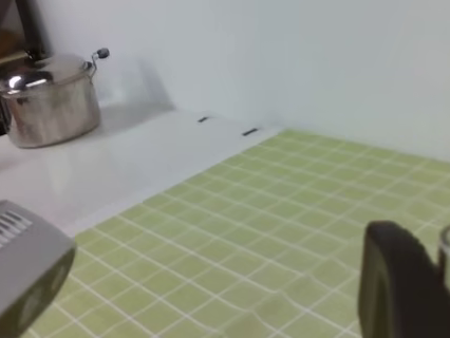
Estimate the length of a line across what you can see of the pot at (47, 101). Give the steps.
Real span ≈ 18.1 cm
Opposite edges: (41, 60), (62, 142)
Span in pixels = sqrt((62 - 41)^2 + (142 - 60)^2) = 85 px
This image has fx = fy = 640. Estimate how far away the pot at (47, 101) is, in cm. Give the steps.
Depth = focal length * real span / span in pixels = 640 * 18.1 / 85 = 136.3 cm
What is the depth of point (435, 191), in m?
0.783
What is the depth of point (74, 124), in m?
1.299
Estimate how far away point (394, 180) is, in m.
0.831
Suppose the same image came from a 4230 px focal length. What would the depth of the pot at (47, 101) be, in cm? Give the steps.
Depth = focal length * real span / span in pixels = 4230 * 18.1 / 85 = 900.7 cm
